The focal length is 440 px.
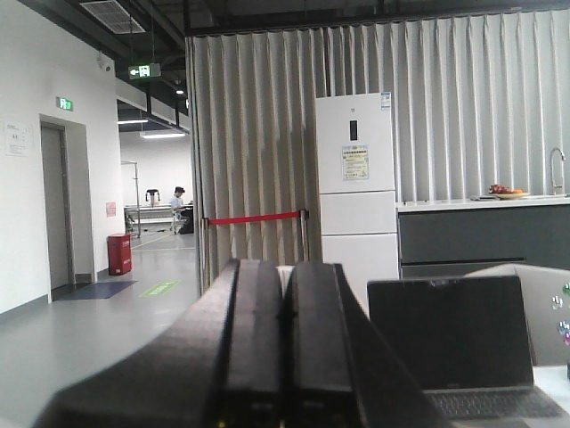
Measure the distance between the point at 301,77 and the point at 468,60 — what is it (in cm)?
150.6

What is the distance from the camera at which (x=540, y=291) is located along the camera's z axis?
3.584ft

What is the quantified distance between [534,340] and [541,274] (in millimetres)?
166

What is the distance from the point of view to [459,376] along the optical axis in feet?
2.773

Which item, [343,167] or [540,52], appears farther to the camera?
[540,52]

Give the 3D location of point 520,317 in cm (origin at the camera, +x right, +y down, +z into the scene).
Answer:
(45.5, 23.9, 85.3)

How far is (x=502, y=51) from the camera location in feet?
12.874

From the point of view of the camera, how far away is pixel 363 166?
3366mm

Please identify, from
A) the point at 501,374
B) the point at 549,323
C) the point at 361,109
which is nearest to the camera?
the point at 501,374

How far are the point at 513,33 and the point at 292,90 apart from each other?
201.7 cm

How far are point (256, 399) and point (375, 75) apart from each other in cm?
424.2

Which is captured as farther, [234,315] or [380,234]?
[380,234]

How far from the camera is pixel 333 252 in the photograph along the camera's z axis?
342.1 centimetres

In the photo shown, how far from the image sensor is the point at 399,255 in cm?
347.2

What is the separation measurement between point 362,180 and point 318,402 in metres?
3.357

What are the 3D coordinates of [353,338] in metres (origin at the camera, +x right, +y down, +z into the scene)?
(0.013, 0.028, 0.085)

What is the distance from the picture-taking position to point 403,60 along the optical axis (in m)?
4.040

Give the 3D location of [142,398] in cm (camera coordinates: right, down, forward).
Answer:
(-2.2, 3.2, 6.9)

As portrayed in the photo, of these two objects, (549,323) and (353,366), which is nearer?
(353,366)

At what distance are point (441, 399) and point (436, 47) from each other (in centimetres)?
378.7

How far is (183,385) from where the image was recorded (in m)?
0.072

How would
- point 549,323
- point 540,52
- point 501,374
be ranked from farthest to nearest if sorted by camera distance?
point 540,52 > point 549,323 > point 501,374

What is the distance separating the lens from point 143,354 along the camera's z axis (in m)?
0.078
